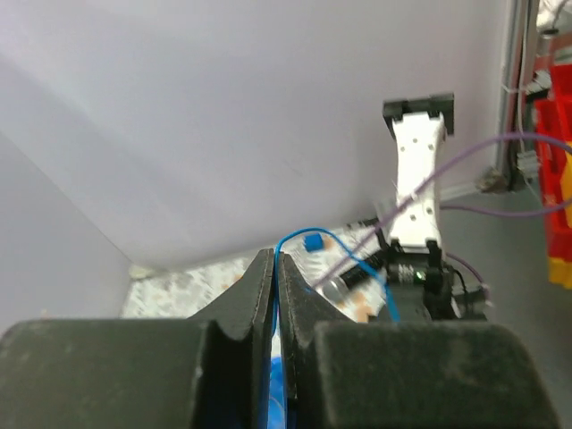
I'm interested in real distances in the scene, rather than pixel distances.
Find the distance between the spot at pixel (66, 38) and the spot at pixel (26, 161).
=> Approximately 33.6 centimeters
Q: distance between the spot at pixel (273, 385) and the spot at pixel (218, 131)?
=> Approximately 67.3 centimeters
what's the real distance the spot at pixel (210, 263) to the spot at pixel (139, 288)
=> Approximately 22.4 centimeters
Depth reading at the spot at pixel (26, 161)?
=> Approximately 79.0 centimeters
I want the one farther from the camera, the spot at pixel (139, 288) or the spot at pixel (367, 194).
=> The spot at pixel (139, 288)
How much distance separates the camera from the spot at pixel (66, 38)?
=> Approximately 59.9 centimeters
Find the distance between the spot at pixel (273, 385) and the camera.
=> Approximately 10.5 centimeters
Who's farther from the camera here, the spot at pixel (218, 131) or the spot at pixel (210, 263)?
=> The spot at pixel (210, 263)
